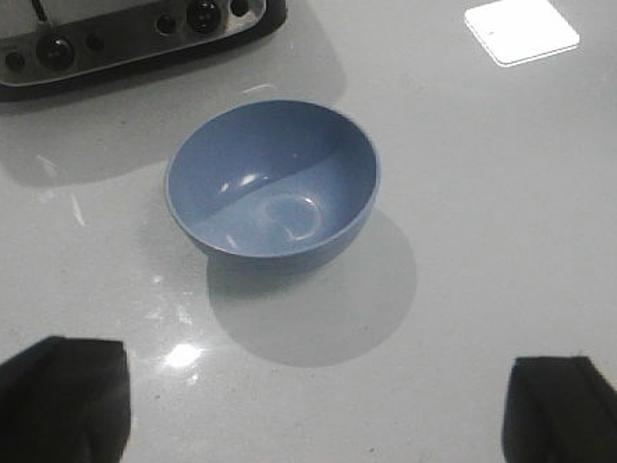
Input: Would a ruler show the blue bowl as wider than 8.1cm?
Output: yes
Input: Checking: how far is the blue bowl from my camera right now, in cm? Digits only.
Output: 48.1
